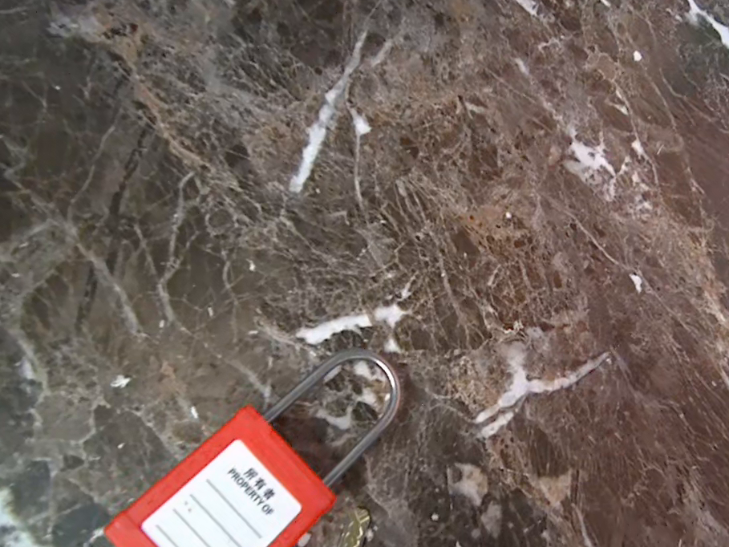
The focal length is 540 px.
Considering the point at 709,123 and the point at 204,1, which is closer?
the point at 204,1

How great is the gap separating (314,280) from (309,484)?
0.07 meters

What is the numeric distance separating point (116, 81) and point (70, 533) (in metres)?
0.14

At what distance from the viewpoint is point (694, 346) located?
23.0 cm

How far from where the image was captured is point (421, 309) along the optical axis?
0.712ft

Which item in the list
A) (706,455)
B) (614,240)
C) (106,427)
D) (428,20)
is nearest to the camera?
(106,427)

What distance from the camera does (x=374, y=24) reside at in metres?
0.26

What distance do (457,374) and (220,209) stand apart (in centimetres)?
10.3

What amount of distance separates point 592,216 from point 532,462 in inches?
4.56

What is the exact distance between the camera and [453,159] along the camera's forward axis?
0.24 meters

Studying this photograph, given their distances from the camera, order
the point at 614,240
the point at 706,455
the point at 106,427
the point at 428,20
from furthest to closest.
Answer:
the point at 428,20
the point at 614,240
the point at 706,455
the point at 106,427

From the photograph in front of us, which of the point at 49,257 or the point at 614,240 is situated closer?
the point at 49,257

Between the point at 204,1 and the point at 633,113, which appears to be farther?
the point at 633,113

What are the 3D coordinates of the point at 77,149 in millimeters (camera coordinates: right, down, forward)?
(-91, -38, 220)

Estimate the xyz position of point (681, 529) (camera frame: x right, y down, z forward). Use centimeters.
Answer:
(13.1, 10.2, 19.7)

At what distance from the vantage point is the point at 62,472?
0.603ft

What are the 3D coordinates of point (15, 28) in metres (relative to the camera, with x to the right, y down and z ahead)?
(-0.113, -0.078, 0.233)

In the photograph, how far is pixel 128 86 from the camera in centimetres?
23.2

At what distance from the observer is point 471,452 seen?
199 mm

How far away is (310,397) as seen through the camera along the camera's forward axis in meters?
0.20

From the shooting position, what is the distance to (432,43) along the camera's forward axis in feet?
0.87

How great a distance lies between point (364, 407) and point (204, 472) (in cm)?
5.5

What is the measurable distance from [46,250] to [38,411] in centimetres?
4.8
